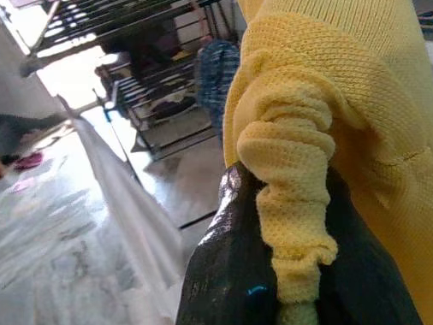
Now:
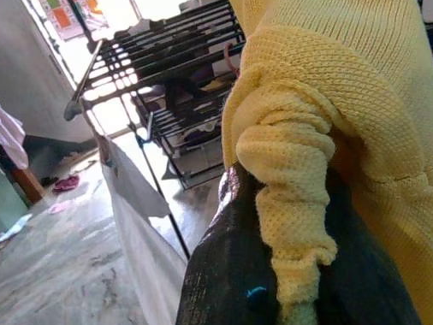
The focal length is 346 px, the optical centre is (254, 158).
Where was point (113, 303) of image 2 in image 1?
[85, 274]
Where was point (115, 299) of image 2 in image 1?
[87, 270]
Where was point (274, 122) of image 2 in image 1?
moved
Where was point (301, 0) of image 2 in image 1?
moved
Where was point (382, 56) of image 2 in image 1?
moved
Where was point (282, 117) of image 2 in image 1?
moved
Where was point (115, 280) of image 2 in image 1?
[86, 252]
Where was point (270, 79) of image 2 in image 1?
moved
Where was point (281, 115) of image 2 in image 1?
moved
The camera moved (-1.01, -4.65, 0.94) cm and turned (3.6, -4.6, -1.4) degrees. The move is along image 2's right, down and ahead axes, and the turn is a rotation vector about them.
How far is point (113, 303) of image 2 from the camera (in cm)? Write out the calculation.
Same point in image 1: (85, 274)
Lens distortion: small
With the camera's turn undone = (85, 274) rotated by (-3.6, 4.6, 1.4) degrees = (112, 290)
Parallax in y = 290 - 303 = -13 px
Pixels from centre = 290 - 158 = 132 px
Depth = (focal length * move down - pixels from centre * move ahead) / parallax = (346 * (-4.65) - 132 * 0.94) / (-13) = (-1608.9 - 124.08) / (-13) = -1732.98 / (-13) = 133.3 cm
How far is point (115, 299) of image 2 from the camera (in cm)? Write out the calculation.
Same point in image 1: (87, 270)
Lens distortion: small
With the camera's turn undone = (87, 270) rotated by (-3.6, 4.6, 1.4) degrees = (114, 286)
Parallax in y = 286 - 299 = -13 px
Pixels from centre = 286 - 158 = 128 px
Depth = (focal length * move down - pixels from centre * move ahead) / parallax = (346 * (-4.65) - 128 * 0.94) / (-13) = (-1608.9 - 120.32) / (-13) = -1729.22 / (-13) = 133.0 cm
